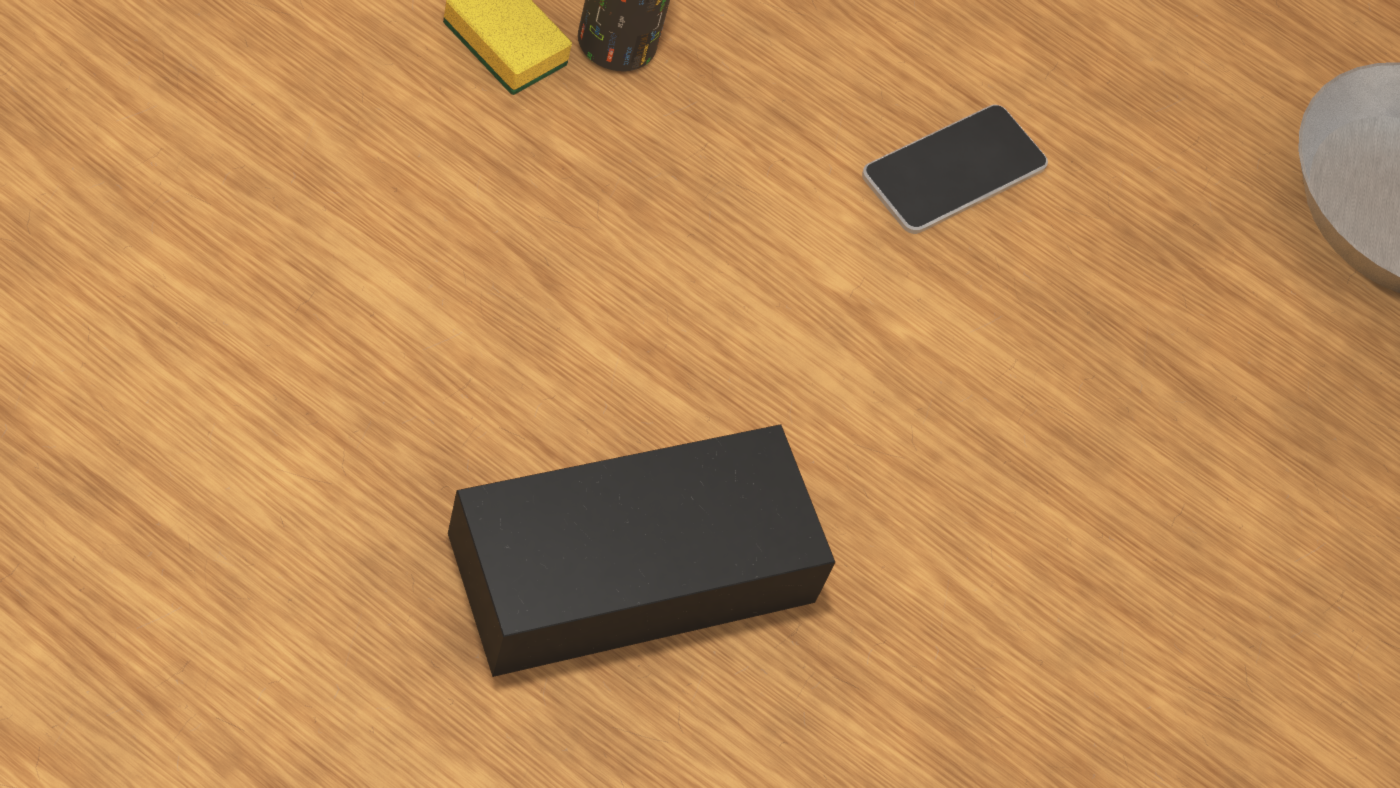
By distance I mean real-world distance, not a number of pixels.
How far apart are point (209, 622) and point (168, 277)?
0.284 m

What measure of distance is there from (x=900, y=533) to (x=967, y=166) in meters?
0.350

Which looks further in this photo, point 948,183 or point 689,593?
point 948,183

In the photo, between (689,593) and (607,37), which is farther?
(607,37)

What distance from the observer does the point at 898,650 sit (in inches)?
68.09

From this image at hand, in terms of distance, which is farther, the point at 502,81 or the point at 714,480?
the point at 502,81

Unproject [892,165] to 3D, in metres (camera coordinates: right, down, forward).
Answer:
(0.156, -0.186, 1.951)

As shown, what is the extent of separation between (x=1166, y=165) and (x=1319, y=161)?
0.457 ft

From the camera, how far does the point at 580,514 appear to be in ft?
5.457

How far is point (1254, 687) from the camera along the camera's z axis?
176.9 centimetres

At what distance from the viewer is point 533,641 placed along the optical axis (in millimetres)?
1628

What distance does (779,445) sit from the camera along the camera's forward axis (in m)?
1.723

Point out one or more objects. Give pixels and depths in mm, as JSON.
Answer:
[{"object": "box", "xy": [637, 548], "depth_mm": 1658}]

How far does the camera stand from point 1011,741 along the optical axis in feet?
5.604

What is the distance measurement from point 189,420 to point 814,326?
482 mm

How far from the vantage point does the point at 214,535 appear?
1.676 metres

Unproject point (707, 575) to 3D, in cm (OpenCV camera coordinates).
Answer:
(0.5, 12.5, 165.7)

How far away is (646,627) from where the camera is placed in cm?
167.2
